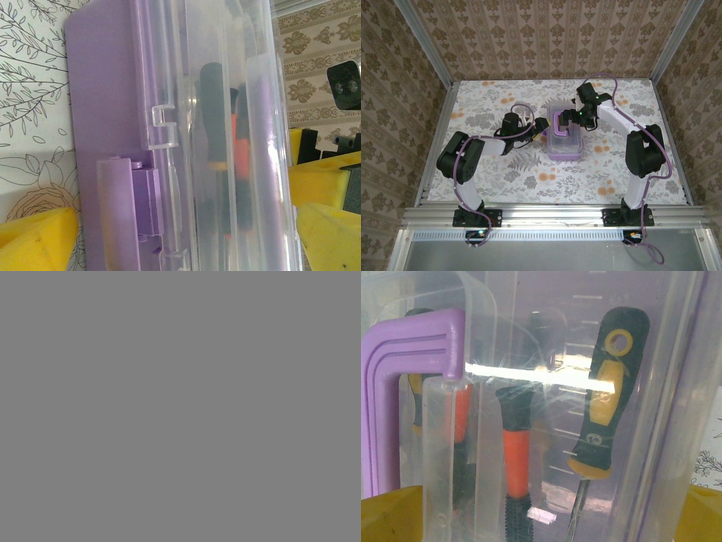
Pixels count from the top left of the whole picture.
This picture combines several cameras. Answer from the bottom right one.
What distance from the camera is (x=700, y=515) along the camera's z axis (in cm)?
7.2

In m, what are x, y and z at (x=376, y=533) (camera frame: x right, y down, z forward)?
(-0.047, 0.036, 0.066)

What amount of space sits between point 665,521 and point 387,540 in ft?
0.31

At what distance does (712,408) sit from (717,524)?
102 mm

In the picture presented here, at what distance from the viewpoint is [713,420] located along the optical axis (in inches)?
5.94

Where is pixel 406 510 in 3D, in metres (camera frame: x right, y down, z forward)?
(-0.046, 0.035, 0.079)

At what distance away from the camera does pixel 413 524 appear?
83 mm

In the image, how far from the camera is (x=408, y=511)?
0.08 meters

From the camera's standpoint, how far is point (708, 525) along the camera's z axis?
6.9cm

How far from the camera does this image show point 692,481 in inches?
6.37

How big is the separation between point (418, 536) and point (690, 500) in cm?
9.8

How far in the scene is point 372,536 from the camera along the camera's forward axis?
0.07 m

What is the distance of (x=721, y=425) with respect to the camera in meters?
0.15

